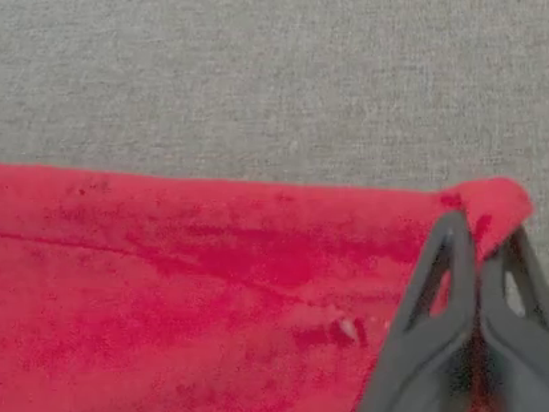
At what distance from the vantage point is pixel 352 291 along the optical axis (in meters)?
0.176

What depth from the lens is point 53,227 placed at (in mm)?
221

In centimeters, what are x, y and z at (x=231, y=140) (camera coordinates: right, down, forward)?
(-1.4, -2.3, 23.9)

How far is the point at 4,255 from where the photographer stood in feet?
0.739

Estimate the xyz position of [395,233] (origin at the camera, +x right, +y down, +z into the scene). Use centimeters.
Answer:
(3.1, 0.7, 17.1)

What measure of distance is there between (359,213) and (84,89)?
14.0 centimetres

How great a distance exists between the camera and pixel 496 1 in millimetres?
235

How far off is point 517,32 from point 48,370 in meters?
0.180

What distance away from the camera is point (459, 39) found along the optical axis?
0.758 ft

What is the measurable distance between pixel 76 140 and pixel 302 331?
124mm

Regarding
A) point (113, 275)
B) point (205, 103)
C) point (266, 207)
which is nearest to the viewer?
point (266, 207)

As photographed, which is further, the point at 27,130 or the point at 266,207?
the point at 27,130

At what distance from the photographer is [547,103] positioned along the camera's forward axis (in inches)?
8.12

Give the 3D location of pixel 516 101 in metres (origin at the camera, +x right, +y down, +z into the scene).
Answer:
(0.080, -0.035, 0.210)

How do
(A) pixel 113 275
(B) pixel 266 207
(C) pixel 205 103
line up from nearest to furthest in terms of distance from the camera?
(B) pixel 266 207, (A) pixel 113 275, (C) pixel 205 103

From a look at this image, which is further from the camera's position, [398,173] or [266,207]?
[398,173]

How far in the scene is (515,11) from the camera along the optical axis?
0.230 m

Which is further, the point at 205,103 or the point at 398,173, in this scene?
the point at 205,103

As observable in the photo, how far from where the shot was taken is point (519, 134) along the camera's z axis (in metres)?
0.204

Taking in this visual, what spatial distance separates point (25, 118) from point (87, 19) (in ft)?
0.169

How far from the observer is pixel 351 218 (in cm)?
17.8

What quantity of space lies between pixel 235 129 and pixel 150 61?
0.175 feet
